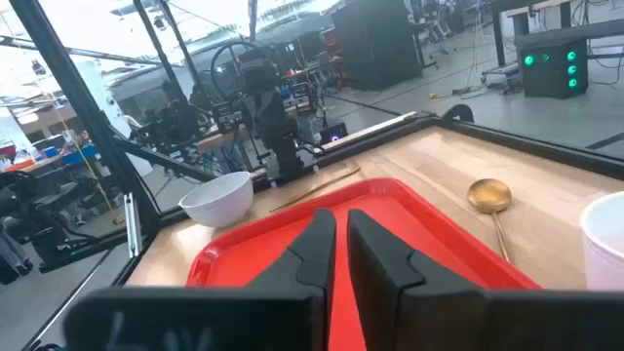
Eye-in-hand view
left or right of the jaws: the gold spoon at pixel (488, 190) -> Right.
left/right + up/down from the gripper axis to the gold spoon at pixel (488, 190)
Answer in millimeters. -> Right by 218 mm, down by 105 mm.
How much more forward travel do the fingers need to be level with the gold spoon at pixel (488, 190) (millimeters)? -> 275 mm.
